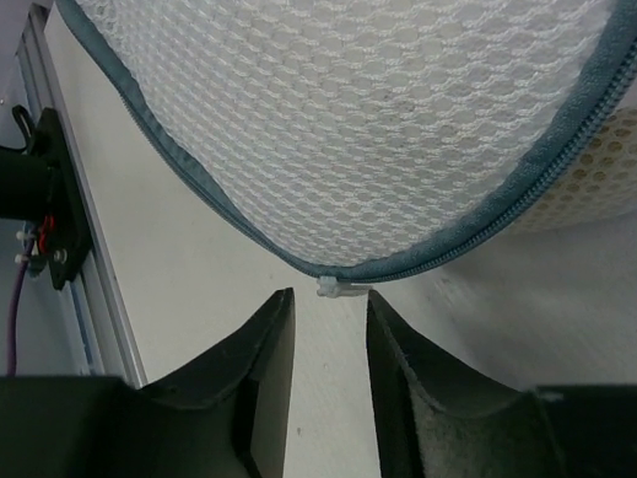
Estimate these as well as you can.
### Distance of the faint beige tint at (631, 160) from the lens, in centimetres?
The depth is 9.6cm.

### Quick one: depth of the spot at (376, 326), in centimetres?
I'd estimate 11.9cm.

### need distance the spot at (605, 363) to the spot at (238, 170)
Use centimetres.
They're about 11.7cm apart.

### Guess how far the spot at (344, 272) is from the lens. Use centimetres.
The spot at (344, 272) sits about 11.6cm away.

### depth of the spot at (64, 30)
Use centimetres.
I'd say 53.1cm.

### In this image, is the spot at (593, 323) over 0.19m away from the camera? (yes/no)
No.

